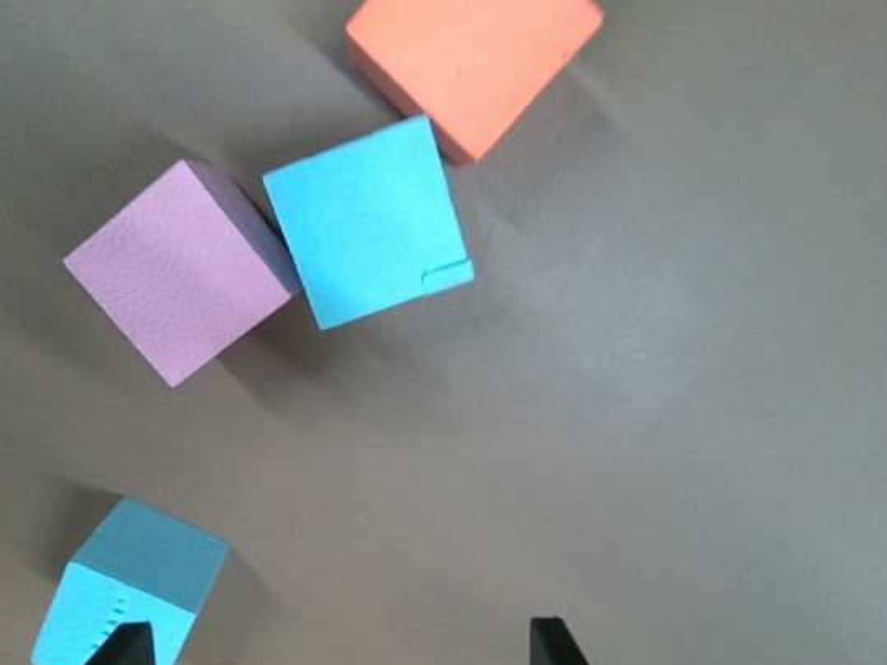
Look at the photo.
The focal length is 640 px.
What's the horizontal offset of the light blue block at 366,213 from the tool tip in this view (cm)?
For the fingers to line up with the light blue block at 366,213, the hand should shift 0.5 centimetres right.
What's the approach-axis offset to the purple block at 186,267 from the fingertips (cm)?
In the gripper's forward direction, the gap from the tips to the purple block at 186,267 measures 7.8 centimetres.
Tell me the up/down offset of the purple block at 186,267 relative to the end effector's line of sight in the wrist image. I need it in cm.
The up/down offset of the purple block at 186,267 from the tool axis, in the tool frame, is 9.8 centimetres up.
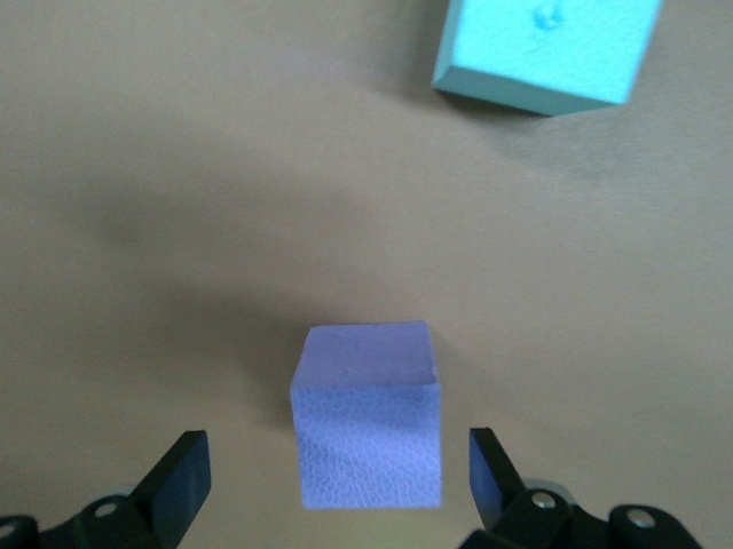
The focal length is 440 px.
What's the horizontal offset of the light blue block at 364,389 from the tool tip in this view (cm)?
For the fingers to line up with the light blue block at 364,389, the hand should shift 0.9 centimetres right.
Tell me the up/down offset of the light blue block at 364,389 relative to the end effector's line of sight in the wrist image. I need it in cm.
The up/down offset of the light blue block at 364,389 from the tool axis, in the tool frame, is 1.7 centimetres up.
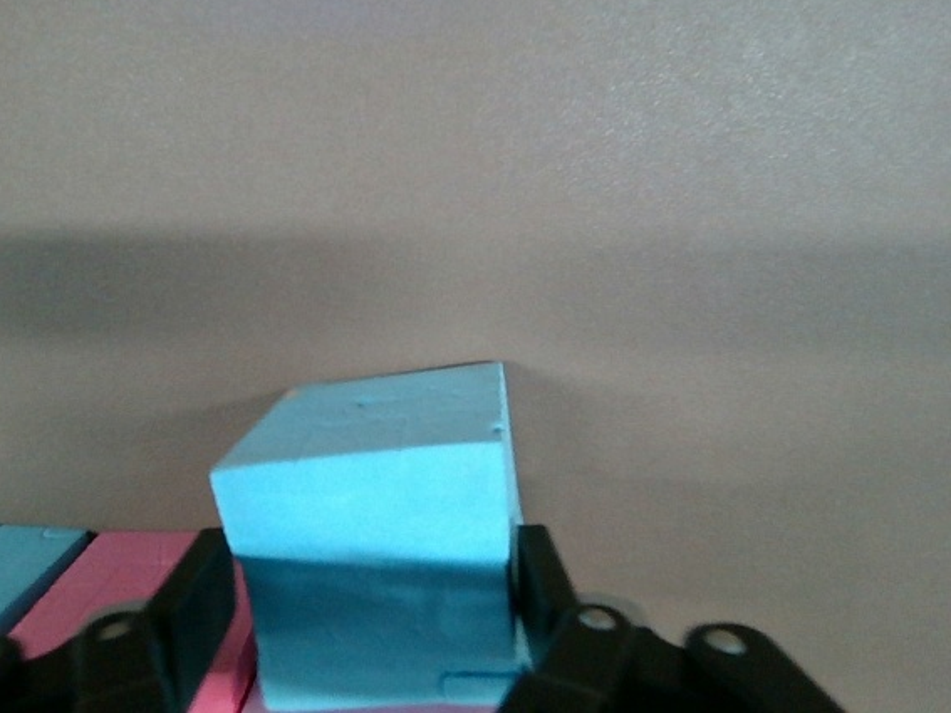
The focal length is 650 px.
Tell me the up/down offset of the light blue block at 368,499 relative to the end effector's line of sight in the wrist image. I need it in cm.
The up/down offset of the light blue block at 368,499 from the tool axis, in the tool frame, is 2.5 centimetres up.
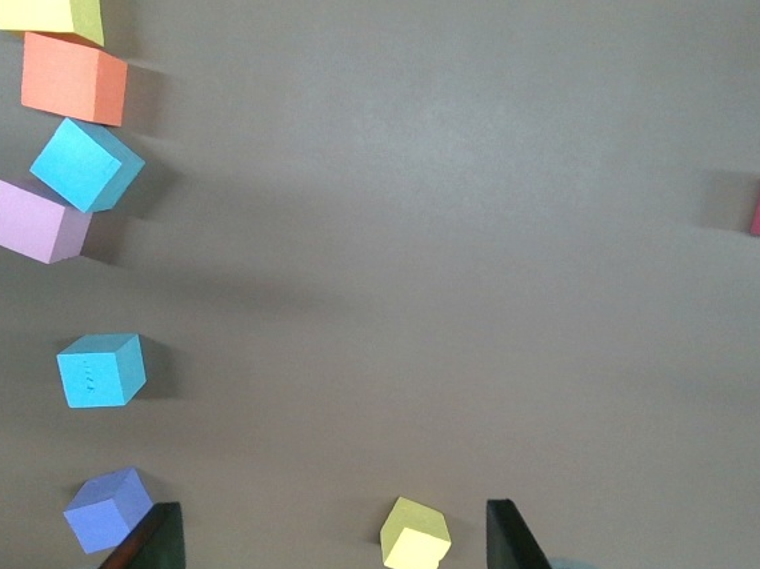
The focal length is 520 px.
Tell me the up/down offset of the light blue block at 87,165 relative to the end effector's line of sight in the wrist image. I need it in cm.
The up/down offset of the light blue block at 87,165 from the tool axis, in the tool frame, is 16.5 centimetres up.
